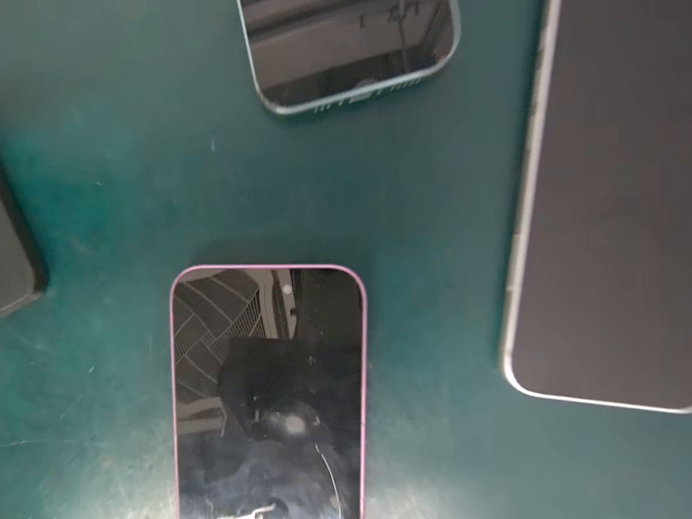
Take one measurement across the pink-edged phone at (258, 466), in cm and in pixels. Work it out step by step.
Physical size ~ 7.2 cm
Edges: (176, 466), (363, 466)
Apparent size = 363 - 176 = 187 px
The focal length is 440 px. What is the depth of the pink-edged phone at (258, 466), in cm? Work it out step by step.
Distance from the camera = focal length * physical size / apparent size = 440 * 7.2 / 187 = 16.9 cm
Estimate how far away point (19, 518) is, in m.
0.18
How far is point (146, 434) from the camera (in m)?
0.17
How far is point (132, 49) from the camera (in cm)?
16.2
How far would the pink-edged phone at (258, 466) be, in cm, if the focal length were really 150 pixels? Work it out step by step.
Distance from the camera = focal length * physical size / apparent size = 150 * 7.2 / 187 = 5.8 cm
